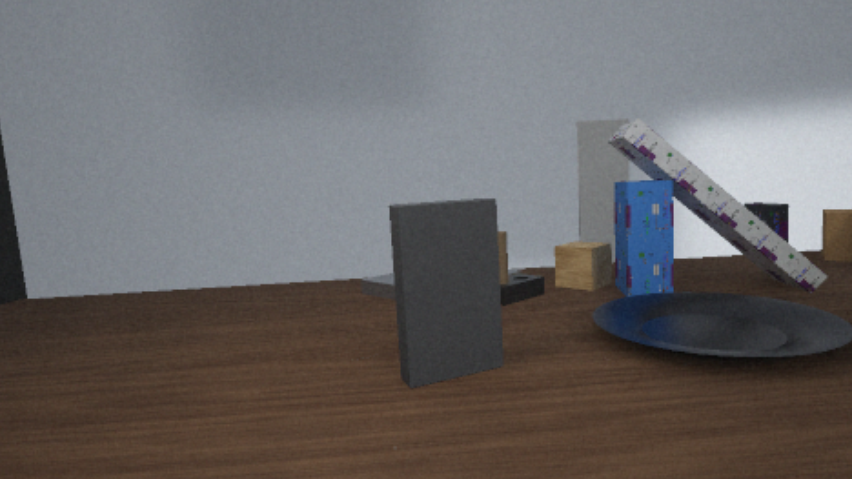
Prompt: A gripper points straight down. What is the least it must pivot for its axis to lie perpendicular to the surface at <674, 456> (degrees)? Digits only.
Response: 0

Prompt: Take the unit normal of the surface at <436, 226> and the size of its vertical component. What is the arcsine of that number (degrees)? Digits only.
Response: 0

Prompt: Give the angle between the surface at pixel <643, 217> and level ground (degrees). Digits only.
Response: 90

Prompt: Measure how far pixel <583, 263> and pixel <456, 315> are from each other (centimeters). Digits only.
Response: 27.6

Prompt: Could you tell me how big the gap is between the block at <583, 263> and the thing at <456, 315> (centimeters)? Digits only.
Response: 23.7

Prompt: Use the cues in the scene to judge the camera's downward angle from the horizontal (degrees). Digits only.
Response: 6

